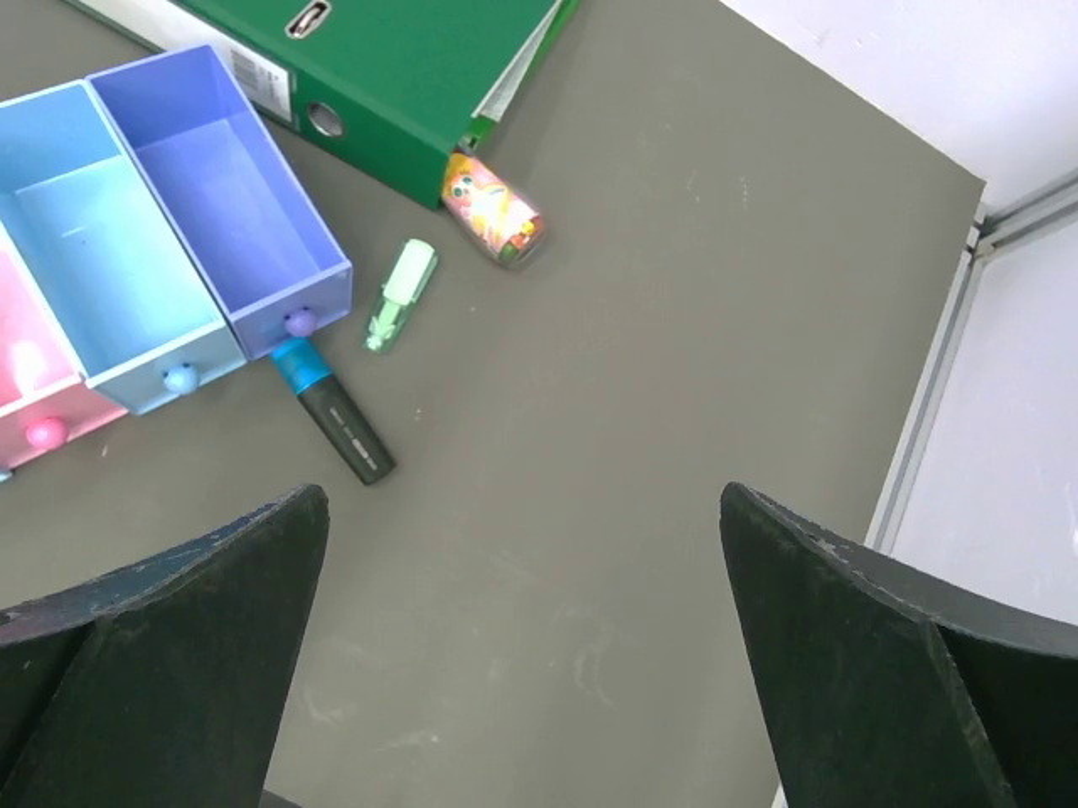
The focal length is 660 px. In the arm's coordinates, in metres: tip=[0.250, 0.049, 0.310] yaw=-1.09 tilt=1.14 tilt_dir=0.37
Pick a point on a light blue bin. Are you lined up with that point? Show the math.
Light blue bin: at (118, 278)
Where the gripper would land if lowered vertically: (414, 552)
Gap right in the image: about -0.197 m
Gap up in the image: about 0.166 m
Image right, in the arm's axes = (cos(yaw), sin(yaw)) = (cos(-1.09), sin(-1.09)) = (0.462, -0.887)
Image up, in the arm's axes = (-sin(yaw), cos(yaw)) = (0.887, 0.462)
Move = gap right * image right + gap up * image up = -0.197 * (0.462, -0.887) + 0.166 * (0.887, 0.462) = (0.056, 0.251) m
New position = tip + move = (0.250, 0.049) + (0.056, 0.251) = (0.306, 0.300) m
Length of the move = sqrt(0.056^2 + 0.251^2) = 0.257 m
Lined up (within 0.02 m)? 0.257 >= 0.02, so no
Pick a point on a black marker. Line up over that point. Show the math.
Black marker: at (324, 396)
Where the gripper would land if lowered vertically: (414, 552)
Gap right in the image: about -0.063 m
Gap up in the image: about 0.095 m
Image right, in the arm's axes = (cos(yaw), sin(yaw)) = (cos(-1.09), sin(-1.09)) = (0.462, -0.887)
Image up, in the arm's axes = (-sin(yaw), cos(yaw)) = (0.887, 0.462)
Move = gap right * image right + gap up * image up = -0.063 * (0.462, -0.887) + 0.095 * (0.887, 0.462) = (0.055, 0.100) m
New position = tip + move = (0.250, 0.049) + (0.055, 0.100) = (0.305, 0.149) m
Length of the move = sqrt(0.055^2 + 0.100^2) = 0.114 m
Lined up before the move (within 0.02 m)? 0.114 >= 0.02, so no
